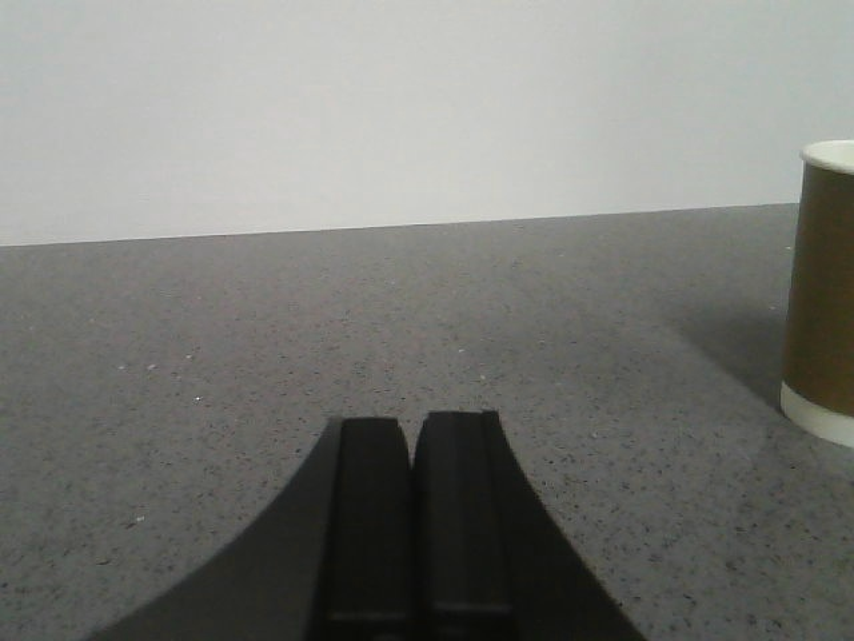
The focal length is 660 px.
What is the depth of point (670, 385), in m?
0.36
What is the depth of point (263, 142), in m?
0.61
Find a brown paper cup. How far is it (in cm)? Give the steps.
Position in the image: (821, 295)
Edge pixels: (816, 143), (816, 436)
Span in the image = 436 - 143 = 293 px
Real span ≈ 14.1 cm
Depth = focal length · real span / span in the image = 660 · 14.1 / 293 = 31.8 cm
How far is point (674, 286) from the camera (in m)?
0.50
